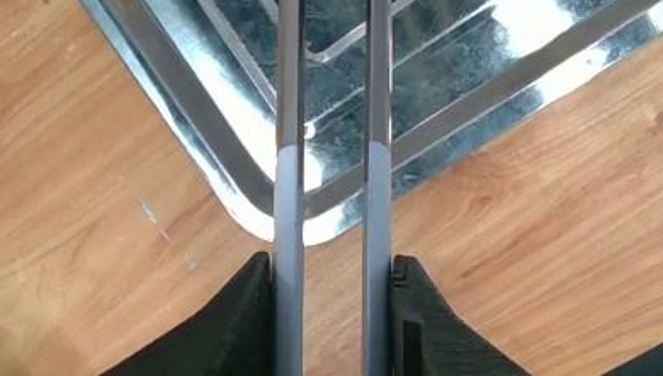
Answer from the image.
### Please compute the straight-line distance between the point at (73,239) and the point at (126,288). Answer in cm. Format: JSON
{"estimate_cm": 3.4}

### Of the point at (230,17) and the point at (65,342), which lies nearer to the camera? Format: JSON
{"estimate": "point at (230,17)"}

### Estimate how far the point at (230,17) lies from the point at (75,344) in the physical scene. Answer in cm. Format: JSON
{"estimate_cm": 18.2}

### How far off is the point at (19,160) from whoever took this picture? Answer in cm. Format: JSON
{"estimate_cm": 35.2}

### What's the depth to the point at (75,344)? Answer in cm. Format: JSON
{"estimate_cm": 37.2}

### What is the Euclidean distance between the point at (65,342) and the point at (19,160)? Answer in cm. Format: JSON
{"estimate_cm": 9.4}

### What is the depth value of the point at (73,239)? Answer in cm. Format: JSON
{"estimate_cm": 35.7}

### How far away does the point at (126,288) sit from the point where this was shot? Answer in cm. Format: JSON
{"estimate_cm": 35.8}

